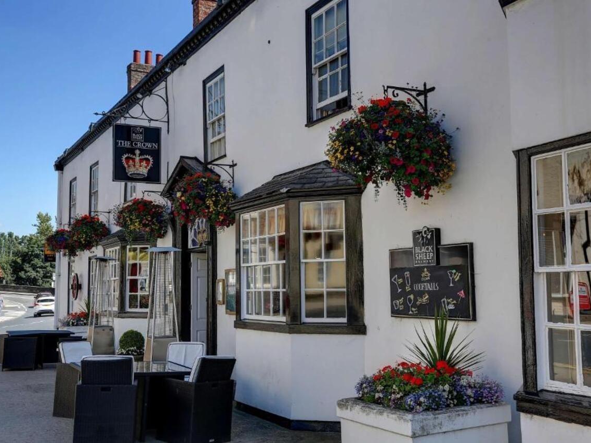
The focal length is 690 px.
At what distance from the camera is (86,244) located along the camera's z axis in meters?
19.7

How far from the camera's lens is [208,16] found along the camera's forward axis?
510 inches

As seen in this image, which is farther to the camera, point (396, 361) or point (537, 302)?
point (396, 361)

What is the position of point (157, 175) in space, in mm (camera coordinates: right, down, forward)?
(-2963, -980, 14808)

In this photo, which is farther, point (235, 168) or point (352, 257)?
point (235, 168)

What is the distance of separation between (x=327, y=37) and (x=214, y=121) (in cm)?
396

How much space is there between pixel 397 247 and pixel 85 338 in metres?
11.8

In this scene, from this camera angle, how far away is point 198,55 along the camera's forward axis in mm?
13877

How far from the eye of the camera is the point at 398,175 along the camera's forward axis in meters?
6.92

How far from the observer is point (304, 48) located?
394 inches

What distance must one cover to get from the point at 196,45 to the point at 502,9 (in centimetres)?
903

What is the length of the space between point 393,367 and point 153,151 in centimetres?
889

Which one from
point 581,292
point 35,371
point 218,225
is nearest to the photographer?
point 581,292

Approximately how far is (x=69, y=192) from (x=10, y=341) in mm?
11218

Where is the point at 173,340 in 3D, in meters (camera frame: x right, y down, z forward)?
(-2.30, 2.24, 13.03)

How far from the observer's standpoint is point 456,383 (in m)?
6.17

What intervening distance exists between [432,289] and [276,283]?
282 cm

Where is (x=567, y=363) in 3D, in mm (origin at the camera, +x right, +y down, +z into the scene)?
(2110, 1106, 5361)

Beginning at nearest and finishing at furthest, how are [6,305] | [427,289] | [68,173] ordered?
[427,289] → [68,173] → [6,305]

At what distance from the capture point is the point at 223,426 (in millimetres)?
7876

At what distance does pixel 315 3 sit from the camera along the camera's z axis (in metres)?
9.80

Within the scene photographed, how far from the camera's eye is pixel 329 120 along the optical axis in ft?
30.4

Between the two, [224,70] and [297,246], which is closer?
[297,246]
